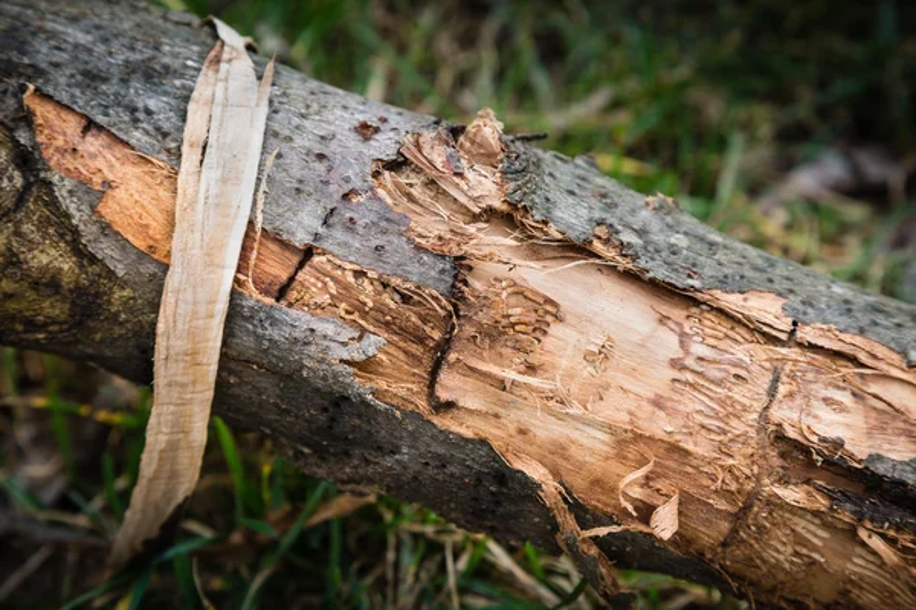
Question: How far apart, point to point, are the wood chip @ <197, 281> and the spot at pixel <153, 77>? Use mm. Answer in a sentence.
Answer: The distance from the wood chip @ <197, 281> to the spot at pixel <153, 77> is 75 mm.

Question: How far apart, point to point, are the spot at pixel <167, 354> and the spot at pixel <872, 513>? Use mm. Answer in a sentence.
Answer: The distance from the spot at pixel <167, 354> to the spot at pixel <872, 513> is 226 mm.

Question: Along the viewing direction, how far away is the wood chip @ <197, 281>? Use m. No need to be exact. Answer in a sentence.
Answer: The range from the camera to the wood chip @ <197, 281> is 0.30 m.

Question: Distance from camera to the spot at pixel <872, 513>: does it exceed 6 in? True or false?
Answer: True

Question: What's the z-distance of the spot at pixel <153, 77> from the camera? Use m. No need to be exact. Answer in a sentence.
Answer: The spot at pixel <153, 77> appears at a camera distance of 0.32 m.

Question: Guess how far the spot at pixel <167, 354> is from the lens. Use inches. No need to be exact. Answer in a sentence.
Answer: Seen from the camera, the spot at pixel <167, 354> lies at a depth of 12 in.

